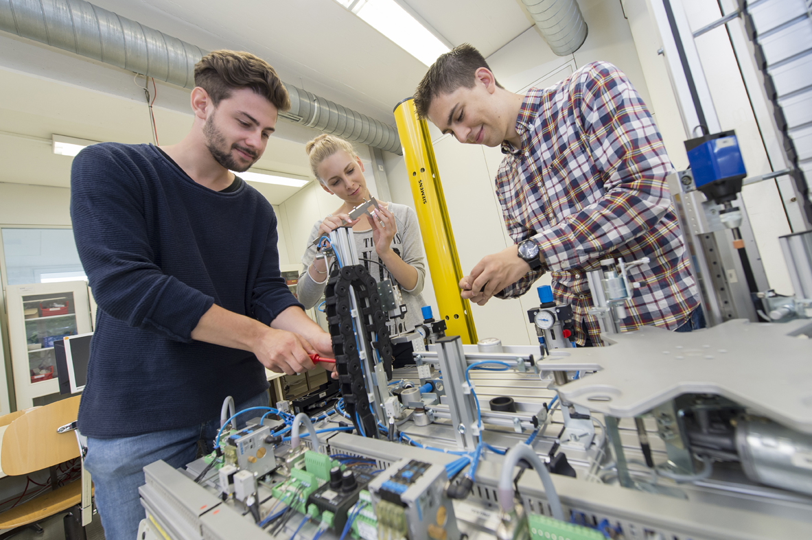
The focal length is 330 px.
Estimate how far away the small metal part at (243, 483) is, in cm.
66.8
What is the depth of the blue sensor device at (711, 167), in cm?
56.5
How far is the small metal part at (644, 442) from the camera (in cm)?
52.0
